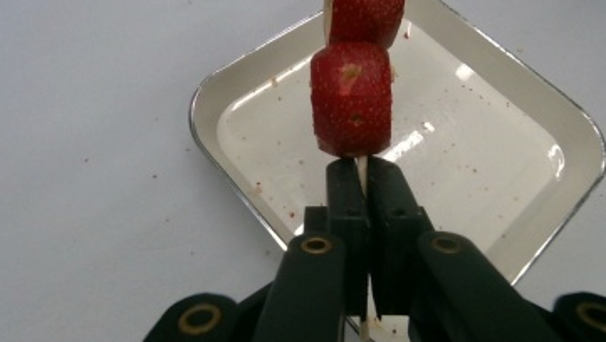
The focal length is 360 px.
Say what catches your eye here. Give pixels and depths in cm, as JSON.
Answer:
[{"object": "fruit skewer", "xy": [353, 108], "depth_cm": 8.4}, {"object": "white tray", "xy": [219, 91], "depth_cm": 17.0}]

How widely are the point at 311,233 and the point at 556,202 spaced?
5.57 inches

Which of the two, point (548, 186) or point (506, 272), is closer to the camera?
point (506, 272)

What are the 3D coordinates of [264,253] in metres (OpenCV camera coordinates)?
(-0.016, 0.034, 0.151)

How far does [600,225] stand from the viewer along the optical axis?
0.161 meters

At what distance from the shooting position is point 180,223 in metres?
0.156

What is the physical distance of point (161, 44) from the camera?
197mm

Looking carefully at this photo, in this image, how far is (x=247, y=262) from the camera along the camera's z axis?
0.490 feet

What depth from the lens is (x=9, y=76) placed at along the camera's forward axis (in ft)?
0.605

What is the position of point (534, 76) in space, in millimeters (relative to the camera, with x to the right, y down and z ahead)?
(115, -47, 174)

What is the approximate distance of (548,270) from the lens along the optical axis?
0.151 metres

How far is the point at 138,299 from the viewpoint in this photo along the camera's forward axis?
0.142 metres

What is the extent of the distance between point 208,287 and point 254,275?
0.018 m

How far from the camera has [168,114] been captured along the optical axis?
178mm

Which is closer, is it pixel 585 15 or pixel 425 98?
pixel 425 98

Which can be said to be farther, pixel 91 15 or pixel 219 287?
pixel 91 15

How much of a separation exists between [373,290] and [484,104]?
144 mm

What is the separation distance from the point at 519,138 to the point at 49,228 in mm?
217
